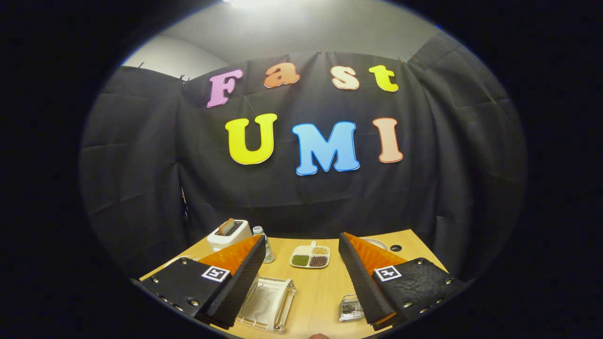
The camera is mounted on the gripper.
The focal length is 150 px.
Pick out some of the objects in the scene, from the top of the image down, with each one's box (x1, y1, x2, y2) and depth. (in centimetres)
- yellow letter U: [225, 113, 277, 165]; 77.6 cm
- blue letter M: [292, 121, 360, 176]; 78.2 cm
- bread slice: [218, 218, 234, 236]; 50.6 cm
- white toaster: [207, 219, 253, 251]; 53.3 cm
- white divided food tray: [290, 241, 330, 268]; 58.9 cm

